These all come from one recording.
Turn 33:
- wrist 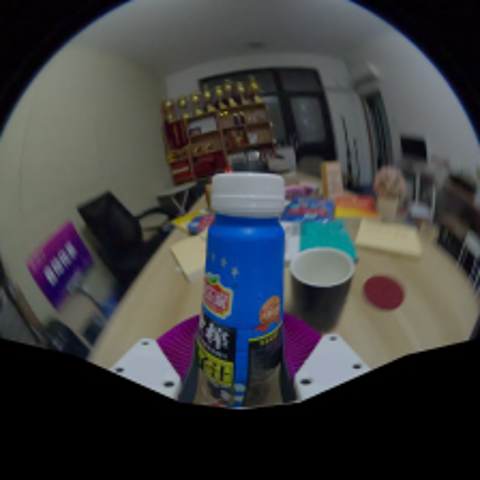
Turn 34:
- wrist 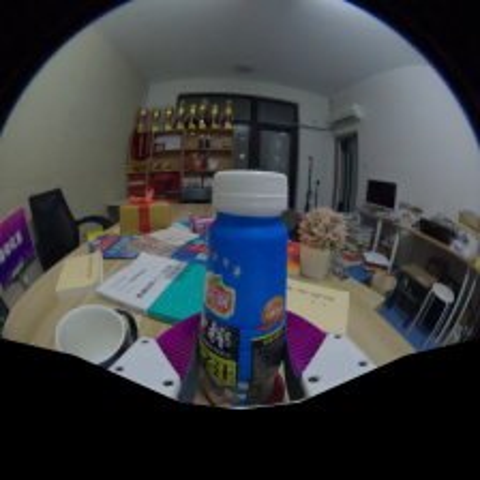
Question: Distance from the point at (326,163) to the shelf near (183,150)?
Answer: 2.79 m

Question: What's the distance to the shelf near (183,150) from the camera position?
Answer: 2.64 m

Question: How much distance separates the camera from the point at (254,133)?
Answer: 3.02 m

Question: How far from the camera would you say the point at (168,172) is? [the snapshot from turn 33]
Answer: 2.91 m

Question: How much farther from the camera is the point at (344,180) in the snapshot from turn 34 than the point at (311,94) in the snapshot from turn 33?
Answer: 0.77 m

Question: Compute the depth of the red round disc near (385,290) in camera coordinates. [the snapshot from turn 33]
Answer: 0.24 m

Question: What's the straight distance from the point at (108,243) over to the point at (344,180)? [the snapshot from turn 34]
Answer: 3.96 m

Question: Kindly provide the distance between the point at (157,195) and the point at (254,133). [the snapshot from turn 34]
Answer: 2.02 m

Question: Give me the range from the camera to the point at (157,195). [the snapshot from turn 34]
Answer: 2.87 m

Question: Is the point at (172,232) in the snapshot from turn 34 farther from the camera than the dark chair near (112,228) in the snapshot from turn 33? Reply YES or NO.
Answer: NO

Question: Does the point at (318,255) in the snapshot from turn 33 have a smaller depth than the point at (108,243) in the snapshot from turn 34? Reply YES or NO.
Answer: YES

